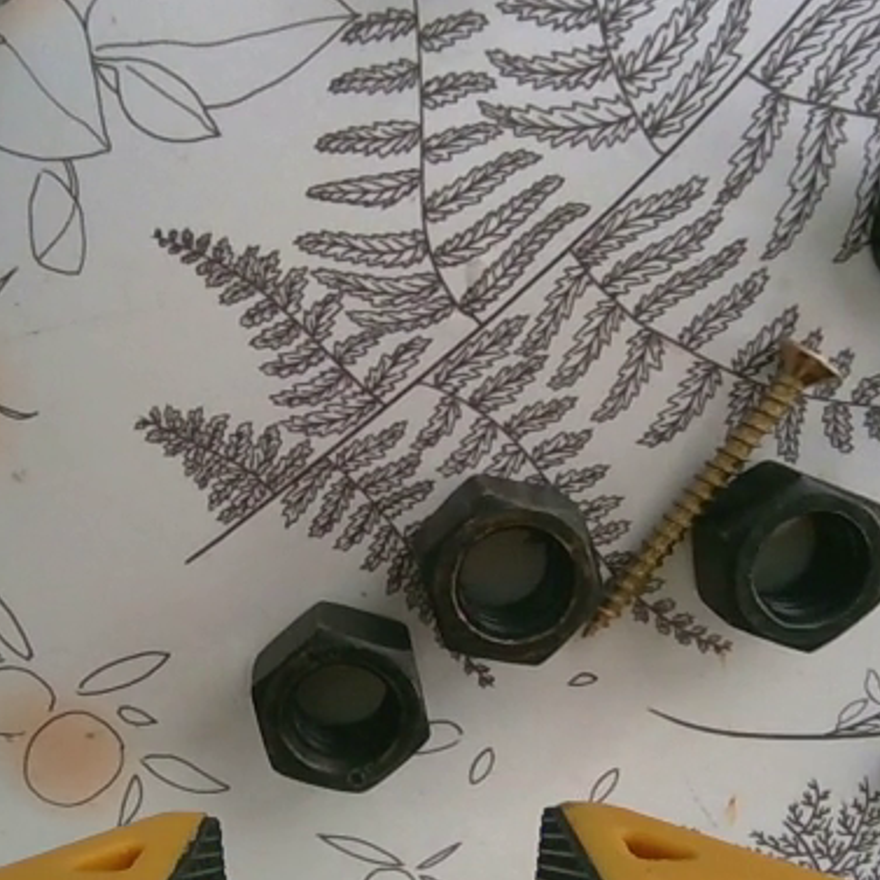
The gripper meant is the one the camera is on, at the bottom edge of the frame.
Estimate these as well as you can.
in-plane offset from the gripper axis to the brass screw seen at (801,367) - right by 44 millimetres / up by 44 millimetres
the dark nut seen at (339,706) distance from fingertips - 17 millimetres
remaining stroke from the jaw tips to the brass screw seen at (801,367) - 24 millimetres
